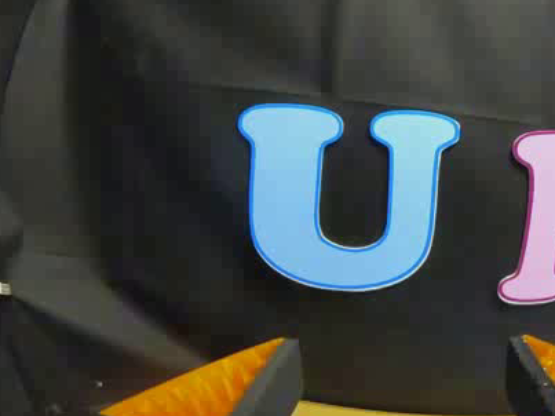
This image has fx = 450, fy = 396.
1. I want to know how far point 172,104 is from the camera. Report lengths in centimeters.
Around 71.4cm
2. Tell me which of point 324,411 and point 532,210 is more distant from the lens.
Point 324,411
3. Could you tell me how far apart point 440,383 and point 535,396 really are (centimeters)?
Around 70.1cm
4. How far back from the lens is point 535,396 (centimeters)?
Around 10.0cm
5. How much distance lies between point 324,411 and point 532,210, point to point (centimeters)?
Around 58.8cm
6. Distance of point 500,316 from the lens (centimeters)?
Around 63.9cm
7. Tell me the distance between the camera and point 440,383. Report lengths in centimeters.
Around 70.2cm
8. Give the 3D distance separating point 288,331 and point 500,316. Report lengths in centimeters.
Around 35.1cm
